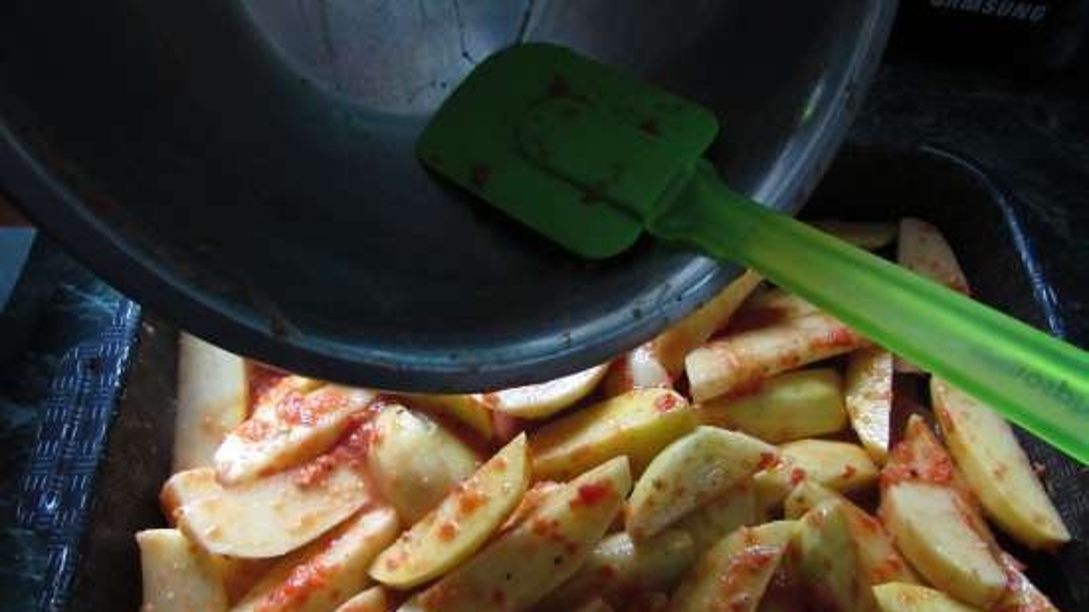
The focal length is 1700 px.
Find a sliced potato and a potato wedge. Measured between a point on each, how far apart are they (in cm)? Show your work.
Sliced potato: pixel (268, 506), depth ≈ 53.2 cm
Potato wedge: pixel (535, 547), depth ≈ 49.5 cm
Difference in the image plane ≈ 8.4 cm
Depth difference = 53.2 − 49.5 = 3.7 cm
Straight-line distance = √(difference in the image plane² + depth difference²) = √(8.4² + 3.7²) = 9.2 cm
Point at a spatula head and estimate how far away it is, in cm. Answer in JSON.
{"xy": [567, 143], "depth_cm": 43.8}
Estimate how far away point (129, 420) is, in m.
0.543
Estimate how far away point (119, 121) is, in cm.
40.6
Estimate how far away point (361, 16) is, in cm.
46.4
